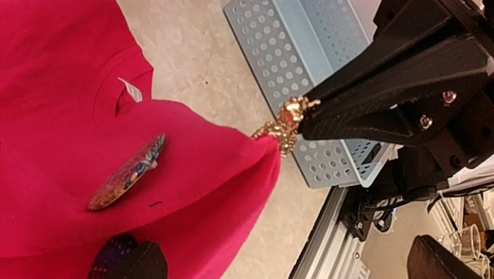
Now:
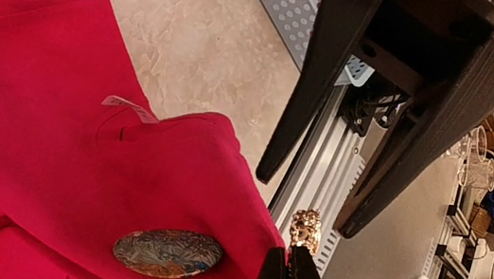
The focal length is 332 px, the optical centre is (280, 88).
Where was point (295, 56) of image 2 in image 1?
[298, 157]
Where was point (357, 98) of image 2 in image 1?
[359, 201]
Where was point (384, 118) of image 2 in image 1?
[381, 222]
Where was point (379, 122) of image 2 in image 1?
[377, 227]
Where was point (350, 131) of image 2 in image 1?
[350, 236]
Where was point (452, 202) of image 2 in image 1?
out of view
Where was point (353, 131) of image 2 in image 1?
[353, 236]
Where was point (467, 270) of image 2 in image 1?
out of view
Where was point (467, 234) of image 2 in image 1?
out of view
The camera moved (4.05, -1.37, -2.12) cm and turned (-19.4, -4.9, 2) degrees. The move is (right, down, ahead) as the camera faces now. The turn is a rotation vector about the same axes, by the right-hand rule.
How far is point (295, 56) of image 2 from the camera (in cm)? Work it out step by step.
In image 1: (298, 157)
Lens distortion: small
Corrected for the turn = (298, 157) rotated by (19.4, 4.9, -2) degrees = (327, 42)
Shift in x = 327 - 295 = 32 px
Pixels from centre = 327 - 280 = 47 px
Depth = (focal length · move right - pixels from centre · move ahead) / shift = (332 · 4.05 - 47 · (-2.12)) / 32 = (1344.6 - (-99.64)) / 32 = 1444.24 / 32 = 45.1 cm
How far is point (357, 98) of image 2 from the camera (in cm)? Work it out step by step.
In image 1: (359, 201)
Lens distortion: too large to triangulate
Estimated depth ≈ 51.3 cm
